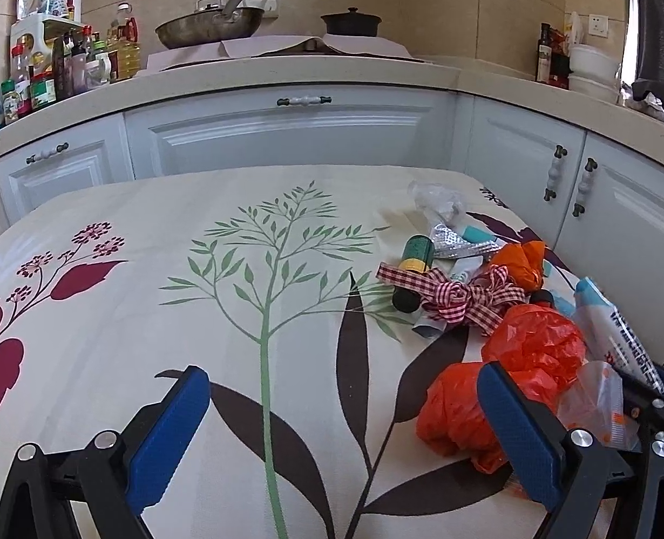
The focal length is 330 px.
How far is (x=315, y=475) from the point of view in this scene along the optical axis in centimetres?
12.4

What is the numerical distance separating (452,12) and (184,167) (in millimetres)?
926

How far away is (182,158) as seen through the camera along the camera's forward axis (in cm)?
63.7

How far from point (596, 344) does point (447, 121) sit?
792mm

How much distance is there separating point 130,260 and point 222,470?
8.62 inches

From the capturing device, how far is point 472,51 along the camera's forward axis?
2.489 feet

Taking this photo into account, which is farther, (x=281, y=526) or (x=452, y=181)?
(x=452, y=181)

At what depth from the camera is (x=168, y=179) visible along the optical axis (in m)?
0.454

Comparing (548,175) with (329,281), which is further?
(548,175)

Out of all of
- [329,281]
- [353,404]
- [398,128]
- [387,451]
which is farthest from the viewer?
[398,128]

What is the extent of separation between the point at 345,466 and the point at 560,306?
188 mm

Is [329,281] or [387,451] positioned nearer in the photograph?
[387,451]

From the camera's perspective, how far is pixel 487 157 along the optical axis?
715mm

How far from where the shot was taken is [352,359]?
7.11 inches

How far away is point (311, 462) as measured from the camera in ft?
0.424

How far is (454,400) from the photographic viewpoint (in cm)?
11.5

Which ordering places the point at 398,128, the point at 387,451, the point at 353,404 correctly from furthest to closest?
the point at 398,128 → the point at 353,404 → the point at 387,451

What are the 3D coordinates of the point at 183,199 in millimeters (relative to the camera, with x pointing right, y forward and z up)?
(-185, 377, 87)

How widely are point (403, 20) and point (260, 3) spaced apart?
0.560m

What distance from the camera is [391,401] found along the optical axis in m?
0.157

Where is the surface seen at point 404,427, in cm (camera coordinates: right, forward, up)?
(3.4, 14.4, -7.6)

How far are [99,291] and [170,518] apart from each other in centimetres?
19.9

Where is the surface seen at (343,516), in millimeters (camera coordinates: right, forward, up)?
(4, 108, -101)
